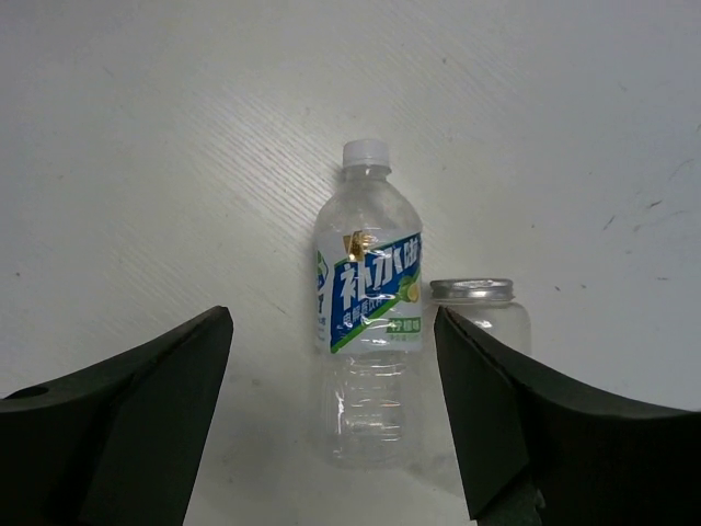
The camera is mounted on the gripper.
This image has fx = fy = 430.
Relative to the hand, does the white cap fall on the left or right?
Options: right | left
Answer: right
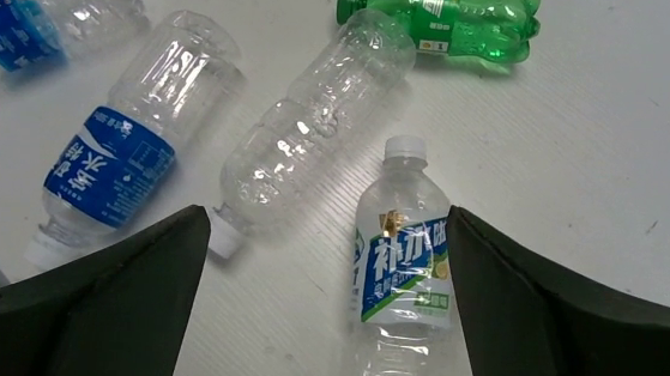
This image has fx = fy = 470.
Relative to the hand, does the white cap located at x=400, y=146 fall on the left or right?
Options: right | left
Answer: right
